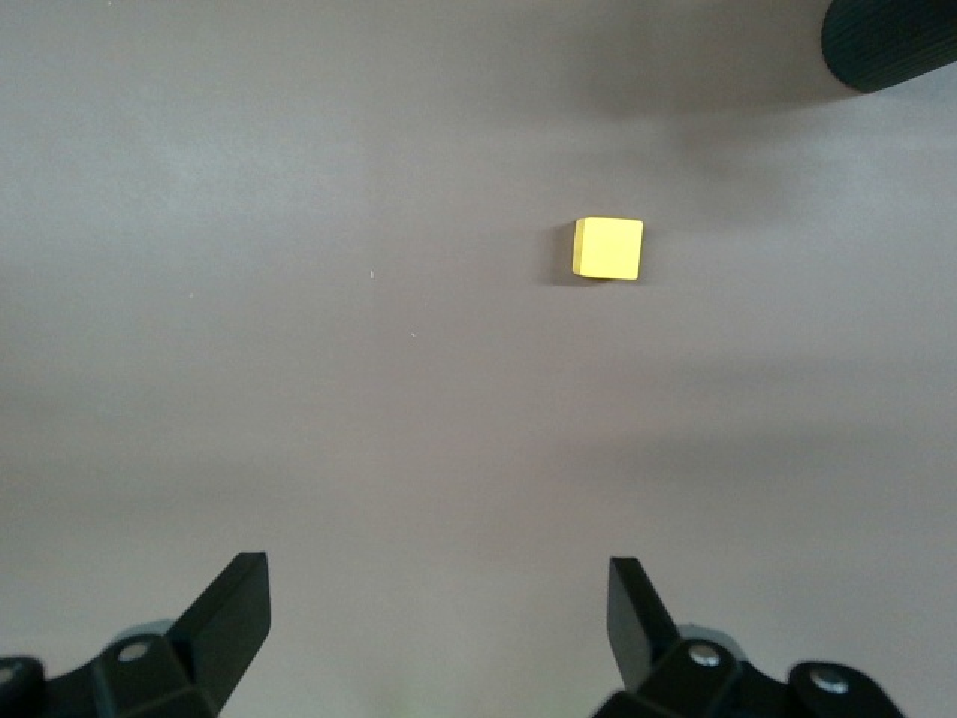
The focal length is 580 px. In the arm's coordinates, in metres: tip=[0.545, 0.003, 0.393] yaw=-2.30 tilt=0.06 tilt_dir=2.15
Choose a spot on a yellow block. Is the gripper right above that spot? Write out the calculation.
Yellow block: at (606, 243)
Where the gripper would land: (472, 353)
Error right in the picture ≈ 0.115 m
Error up in the picture ≈ 0.101 m
Picture right, in the arm's axes = (cos(yaw), sin(yaw)) = (cos(-2.30), sin(-2.30)) = (-0.666, -0.746)
Picture up, in the arm's axes = (-sin(yaw), cos(yaw)) = (0.746, -0.666)
Move = error right × picture right + error up × picture up = 0.115 × (-0.666, -0.746) + 0.101 × (0.746, -0.666) = (-0.001, -0.153) m
Goal = tip + move = (0.545, 0.003) + (-0.001, -0.153) = (0.544, -0.150) m
Distance to move = √((-0.001)² + (-0.153)²) = 0.153 m
Lined up (within 0.02 m)? 0.153 ≥ 0.02, so no
